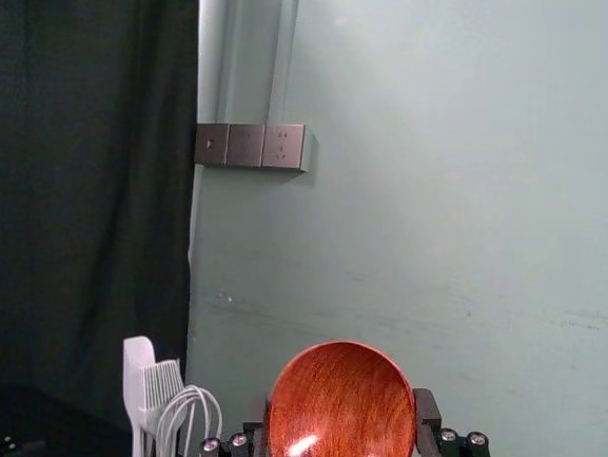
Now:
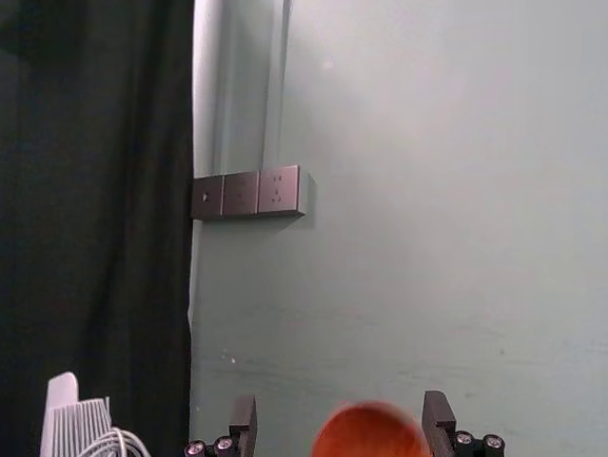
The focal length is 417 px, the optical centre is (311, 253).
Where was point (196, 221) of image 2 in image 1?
[198, 165]
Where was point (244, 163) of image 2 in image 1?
[249, 113]
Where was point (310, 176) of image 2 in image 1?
[314, 136]
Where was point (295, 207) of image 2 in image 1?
[298, 165]
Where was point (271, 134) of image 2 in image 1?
[278, 87]
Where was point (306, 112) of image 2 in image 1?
[315, 69]
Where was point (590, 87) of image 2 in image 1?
[584, 86]
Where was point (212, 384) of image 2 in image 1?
[208, 318]
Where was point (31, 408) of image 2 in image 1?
[46, 333]
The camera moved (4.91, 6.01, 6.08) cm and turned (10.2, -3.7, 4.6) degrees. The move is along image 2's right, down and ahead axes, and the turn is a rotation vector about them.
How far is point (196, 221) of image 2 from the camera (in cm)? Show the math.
In image 1: (198, 165)
Lens distortion: small
Corrected for the turn = (198, 165) rotated by (-10.2, 3.7, -4.6) degrees = (225, 249)
Disparity in x = 225 - 196 = 29 px
Pixels from centre = 225 - 311 = -86 px
Depth = (focal length * move right - pixels from centre * move ahead) / disparity = (417 * 4.91 - (-86) * 6.08) / 29 = (2047.47 - (-522.88)) / 29 = 2570.35 / 29 = 88.6 cm
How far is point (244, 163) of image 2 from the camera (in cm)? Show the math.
In image 1: (249, 113)
Lens distortion: small
Corrected for the turn = (249, 113) rotated by (-10.2, 3.7, -4.6) degrees = (271, 196)
Disparity in y = 196 - 163 = 33 px
Pixels from centre = 196 - 253 = -57 px
Depth = (focal length * move down - pixels from centre * move ahead) / disparity = (417 * 6.01 - (-57) * 6.08) / 33 = (2506.17 - (-346.56)) / 33 = 2852.73 / 33 = 86.4 cm
